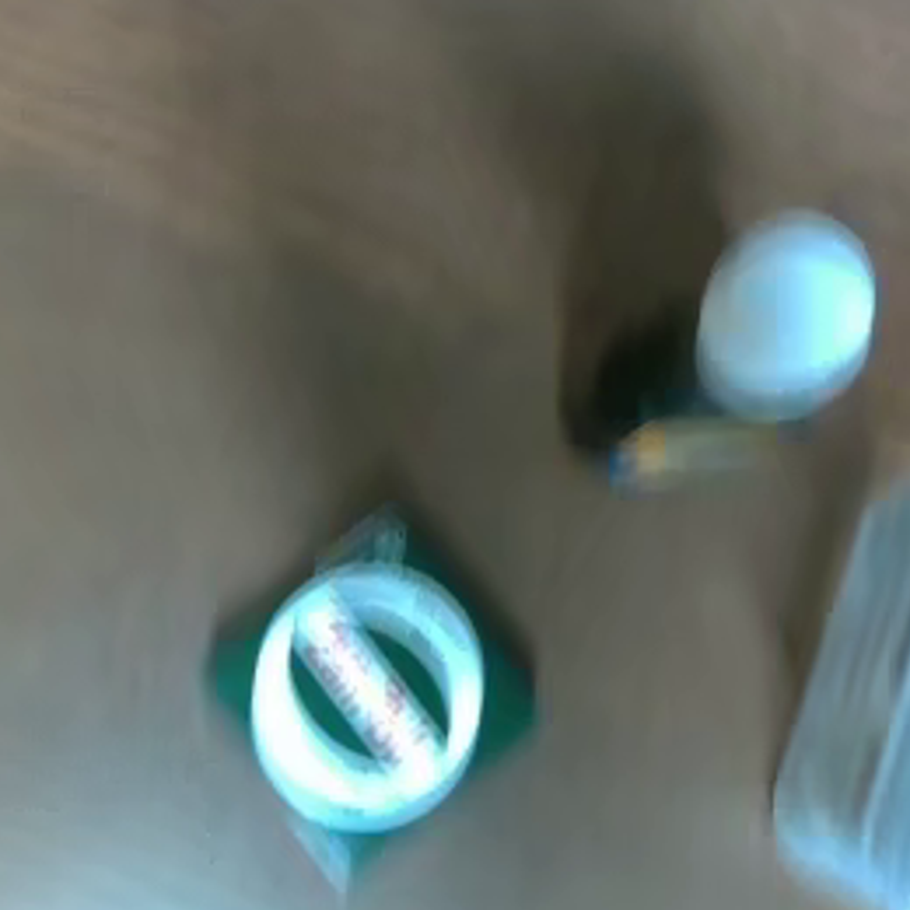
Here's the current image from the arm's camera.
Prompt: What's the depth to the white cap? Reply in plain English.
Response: The white cap is at a depth of 22.0 centimeters.

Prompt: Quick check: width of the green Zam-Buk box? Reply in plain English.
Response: The true width of the green Zam-Buk box is 7.5 centimeters.

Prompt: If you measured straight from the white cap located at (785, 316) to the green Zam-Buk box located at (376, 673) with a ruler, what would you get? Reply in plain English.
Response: In the real scene, the white cap located at (785, 316) and the green Zam-Buk box located at (376, 673) are separated by 13.1 centimeters, point to point.

